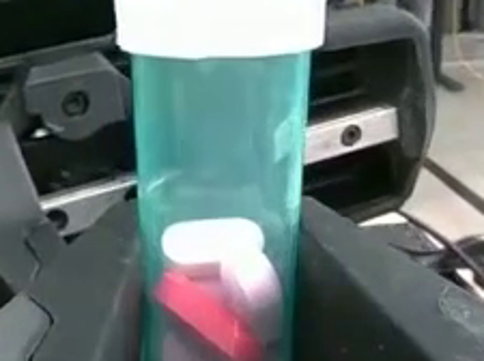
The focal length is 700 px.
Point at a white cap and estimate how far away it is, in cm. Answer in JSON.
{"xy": [190, 16], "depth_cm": 8.1}
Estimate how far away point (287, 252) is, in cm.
9.1
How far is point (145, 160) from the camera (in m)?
0.09
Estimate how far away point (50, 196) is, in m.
0.16
